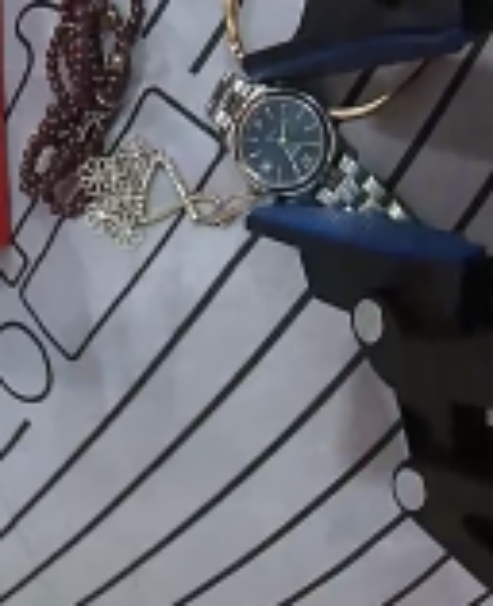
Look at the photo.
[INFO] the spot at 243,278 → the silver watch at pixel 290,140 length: 35mm.
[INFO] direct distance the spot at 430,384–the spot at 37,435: 133mm.
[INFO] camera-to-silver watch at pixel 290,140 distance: 121mm.
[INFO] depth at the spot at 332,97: 123mm.
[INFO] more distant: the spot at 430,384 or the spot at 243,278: The spot at 243,278.
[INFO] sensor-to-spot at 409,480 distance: 82mm.
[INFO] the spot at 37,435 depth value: 170mm.
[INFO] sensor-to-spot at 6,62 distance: 150mm.
